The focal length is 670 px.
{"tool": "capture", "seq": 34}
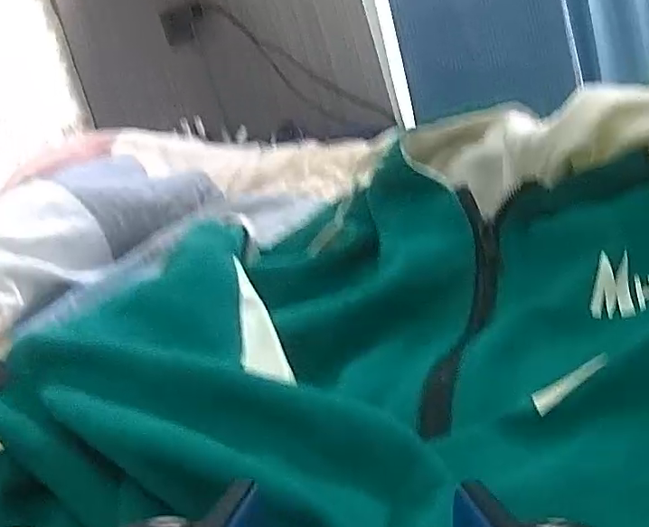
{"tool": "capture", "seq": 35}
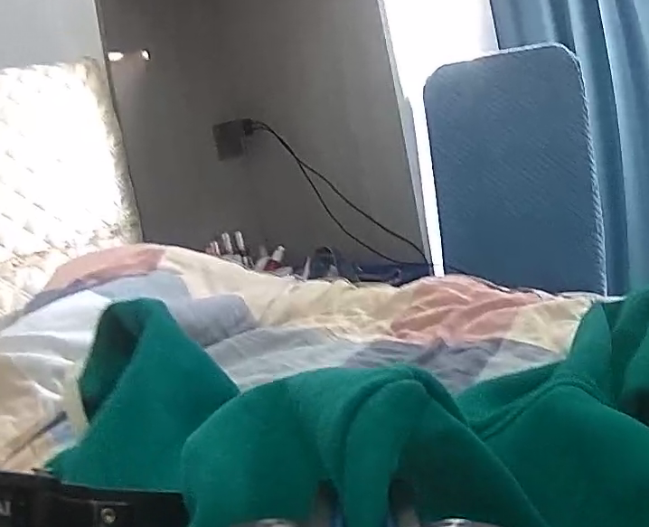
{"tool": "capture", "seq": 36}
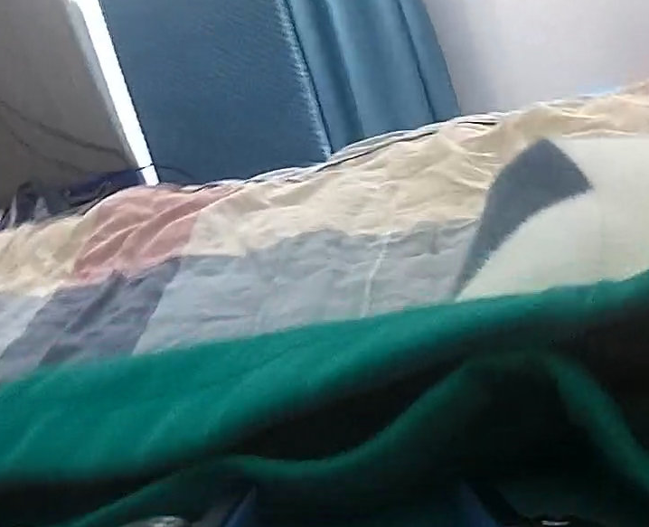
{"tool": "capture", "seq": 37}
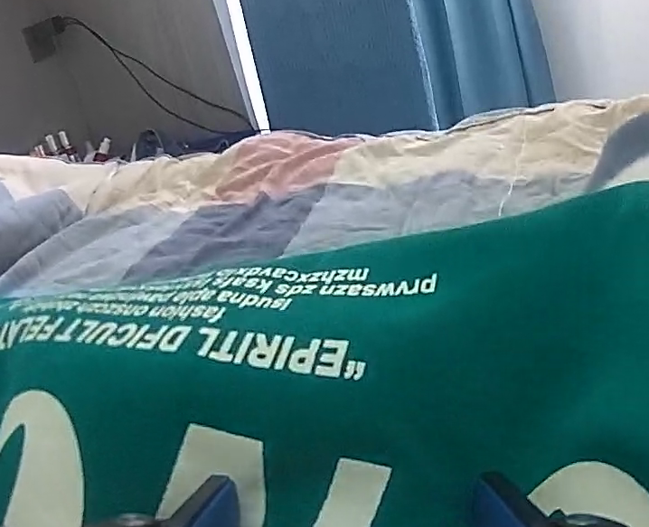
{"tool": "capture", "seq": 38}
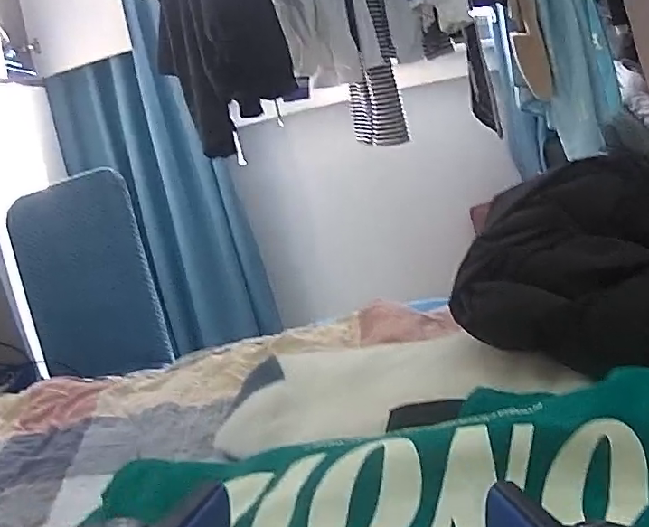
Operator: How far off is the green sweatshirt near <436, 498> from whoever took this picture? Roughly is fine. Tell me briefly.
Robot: Somewhere near 380 millimeters.
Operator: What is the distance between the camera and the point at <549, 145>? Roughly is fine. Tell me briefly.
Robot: The camera is 2582 millimeters from the point at <549, 145>.
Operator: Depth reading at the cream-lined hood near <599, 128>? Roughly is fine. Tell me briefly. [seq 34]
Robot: Maybe 379 millimeters.
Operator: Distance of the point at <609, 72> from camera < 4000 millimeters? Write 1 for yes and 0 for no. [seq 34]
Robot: 1
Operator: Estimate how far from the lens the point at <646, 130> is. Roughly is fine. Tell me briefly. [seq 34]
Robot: Depth: 370 millimeters.
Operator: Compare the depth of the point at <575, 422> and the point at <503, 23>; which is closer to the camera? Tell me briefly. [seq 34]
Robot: The point at <575, 422>, by the look of it.
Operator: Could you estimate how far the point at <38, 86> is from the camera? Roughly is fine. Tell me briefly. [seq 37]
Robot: 1484 millimeters or so.
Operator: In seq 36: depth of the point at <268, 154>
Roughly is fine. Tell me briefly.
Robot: 1325 millimeters from the camera.
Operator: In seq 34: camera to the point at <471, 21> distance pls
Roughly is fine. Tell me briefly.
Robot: Roughly 1298 millimeters.
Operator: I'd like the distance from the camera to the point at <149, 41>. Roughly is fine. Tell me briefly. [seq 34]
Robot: Its depth is about 1453 millimeters.
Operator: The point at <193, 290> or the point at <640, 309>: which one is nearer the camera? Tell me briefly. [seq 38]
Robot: That would be the point at <640, 309>.
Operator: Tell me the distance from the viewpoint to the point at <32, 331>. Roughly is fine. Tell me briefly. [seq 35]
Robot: Estimated at 729 millimeters.
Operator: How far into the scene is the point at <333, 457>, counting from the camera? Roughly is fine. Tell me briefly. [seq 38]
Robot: The point at <333, 457> sits about 435 millimeters away.
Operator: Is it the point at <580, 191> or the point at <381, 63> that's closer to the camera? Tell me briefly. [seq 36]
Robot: Should be the point at <580, 191>.
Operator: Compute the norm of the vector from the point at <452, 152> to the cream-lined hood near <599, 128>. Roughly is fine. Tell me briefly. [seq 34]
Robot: Estimated: 112 millimeters.
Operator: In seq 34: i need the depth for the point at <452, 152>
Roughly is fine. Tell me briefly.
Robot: I'd say 459 millimeters.
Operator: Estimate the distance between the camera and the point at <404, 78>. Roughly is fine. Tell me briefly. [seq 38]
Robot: Somewhere near 2617 millimeters.
